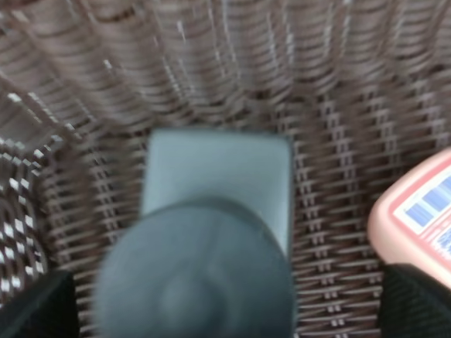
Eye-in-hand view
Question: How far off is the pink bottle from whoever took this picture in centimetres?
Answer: About 16.3 centimeters.

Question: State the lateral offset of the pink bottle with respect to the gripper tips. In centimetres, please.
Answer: 6.5 centimeters to the right to line up with the pink bottle.

